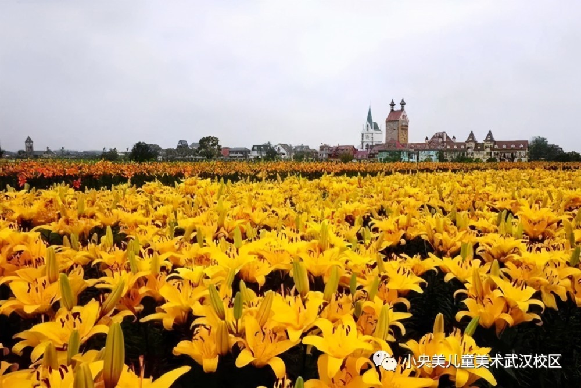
Input: If you measured straight from pixel (x=106, y=314) to the yellow lily flower located at (x=62, y=330) with a ruler, what would you get?
Output: 3.4 inches
Input: how far away is the lily bud located at (x=66, y=292) from the camera in this shot
Output: 40.2 inches
Input: please estimate depth for pixel (x=363, y=323)
Output: 40.2 inches
Input: Can you tell how far the yellow lily flower located at (x=62, y=330) is from the camera?
Output: 40.1 inches
Input: How far apart, point to point, are pixel (x=553, y=266) and the lily bud located at (x=66, y=292)?
Output: 36.1 inches
